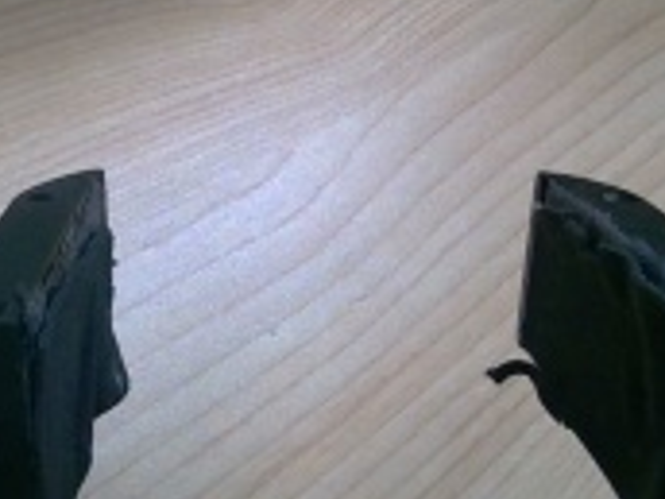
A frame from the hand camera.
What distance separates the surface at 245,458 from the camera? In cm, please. around 15.2 cm
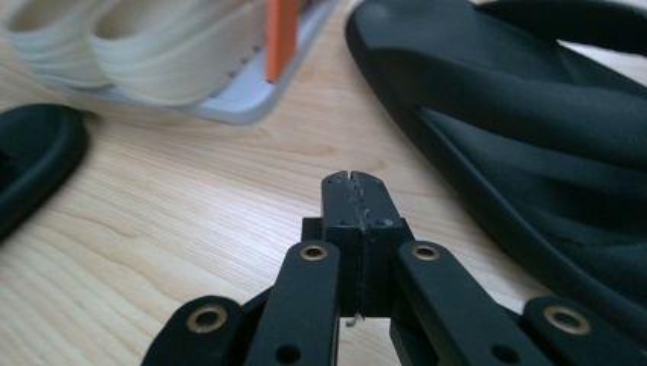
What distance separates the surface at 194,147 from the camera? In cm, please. around 22.6 cm
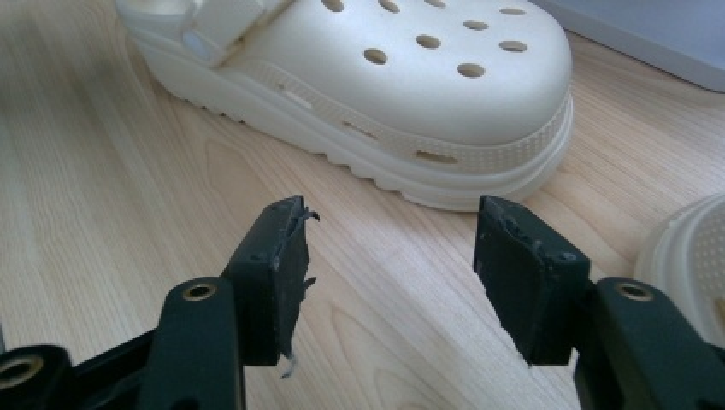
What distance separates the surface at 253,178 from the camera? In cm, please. around 20.1 cm
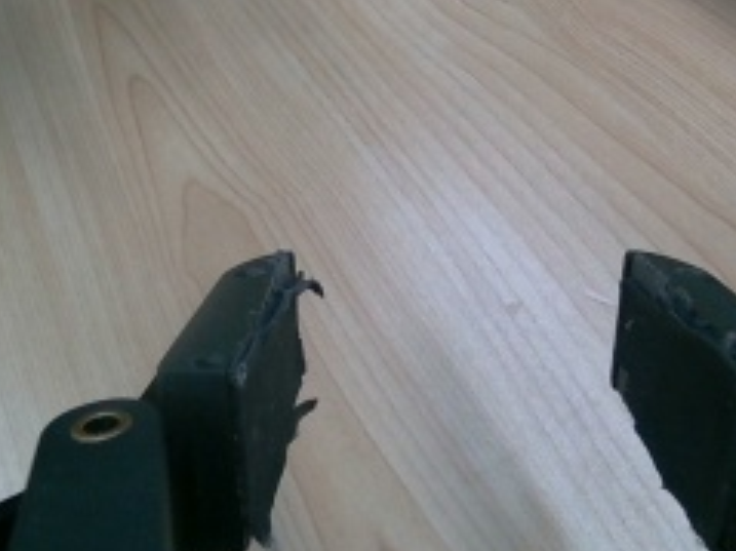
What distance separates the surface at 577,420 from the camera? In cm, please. around 16.1 cm
